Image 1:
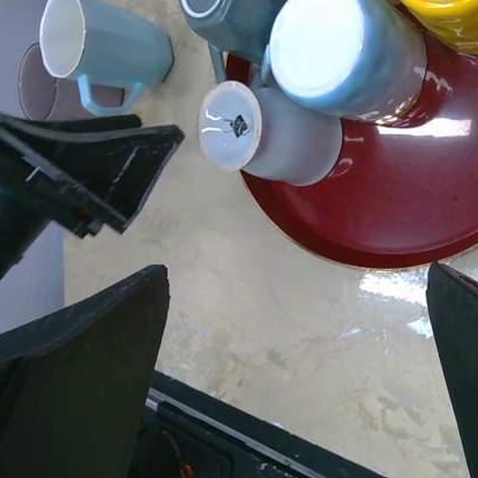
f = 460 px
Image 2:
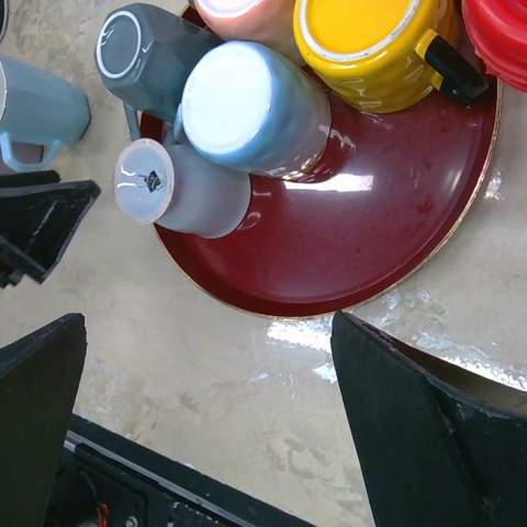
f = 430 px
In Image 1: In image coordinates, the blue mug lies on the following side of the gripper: left.
